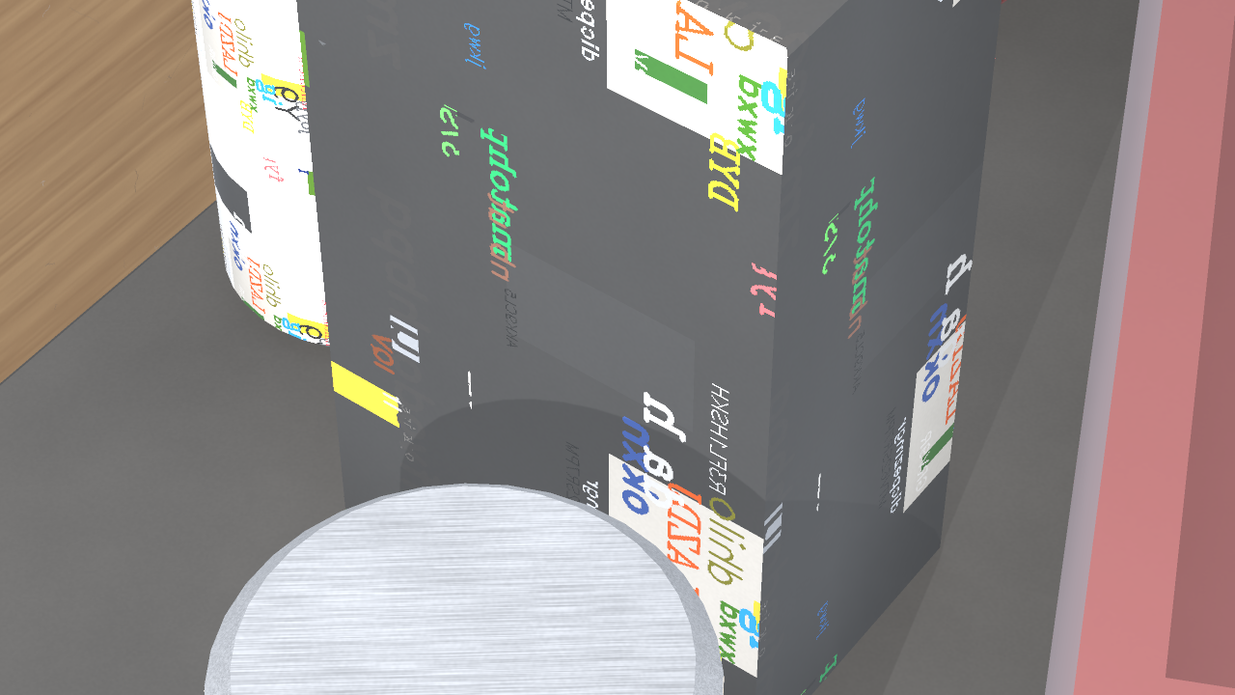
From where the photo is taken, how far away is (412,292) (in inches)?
21.72

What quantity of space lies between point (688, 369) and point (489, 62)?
0.195 ft

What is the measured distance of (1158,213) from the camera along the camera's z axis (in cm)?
36.0

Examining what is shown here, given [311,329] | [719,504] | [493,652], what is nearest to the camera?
[493,652]

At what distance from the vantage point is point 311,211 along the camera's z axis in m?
0.613

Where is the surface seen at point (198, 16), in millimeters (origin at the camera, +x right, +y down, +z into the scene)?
(-78, -62, 600)

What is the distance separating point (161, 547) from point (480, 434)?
0.267ft

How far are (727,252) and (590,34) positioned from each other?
0.040 m

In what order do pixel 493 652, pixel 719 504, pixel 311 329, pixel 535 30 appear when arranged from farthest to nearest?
pixel 311 329
pixel 719 504
pixel 535 30
pixel 493 652

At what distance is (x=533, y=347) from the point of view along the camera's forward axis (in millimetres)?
539

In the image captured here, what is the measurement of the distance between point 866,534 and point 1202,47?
0.207 metres

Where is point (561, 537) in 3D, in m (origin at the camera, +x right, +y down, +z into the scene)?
(-0.008, 0.028, 0.471)

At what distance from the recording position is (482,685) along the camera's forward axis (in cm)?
45.2

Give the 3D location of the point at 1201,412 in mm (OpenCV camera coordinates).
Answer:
(115, 13, 632)

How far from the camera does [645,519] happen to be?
0.550 m

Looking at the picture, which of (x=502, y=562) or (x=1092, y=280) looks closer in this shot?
(x=502, y=562)

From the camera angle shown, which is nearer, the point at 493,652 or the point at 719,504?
the point at 493,652

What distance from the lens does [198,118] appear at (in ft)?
4.233

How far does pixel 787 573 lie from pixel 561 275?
0.069 metres

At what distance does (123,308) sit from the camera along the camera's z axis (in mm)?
656

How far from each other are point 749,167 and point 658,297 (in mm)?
41

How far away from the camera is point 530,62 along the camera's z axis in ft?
1.613

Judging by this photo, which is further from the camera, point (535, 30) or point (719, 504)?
point (719, 504)
